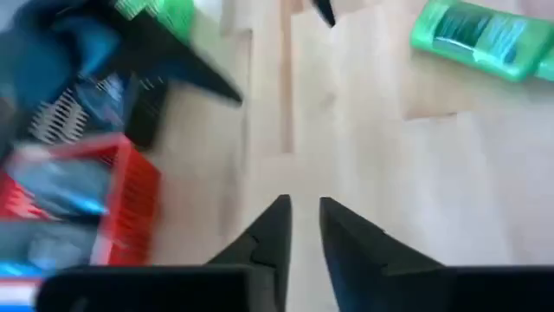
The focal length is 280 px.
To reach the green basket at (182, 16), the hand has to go left.
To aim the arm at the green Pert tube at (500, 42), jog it 137 mm right and 65 mm up.
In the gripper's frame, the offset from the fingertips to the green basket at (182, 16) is 127 mm left, 101 mm up and 271 mm forward.
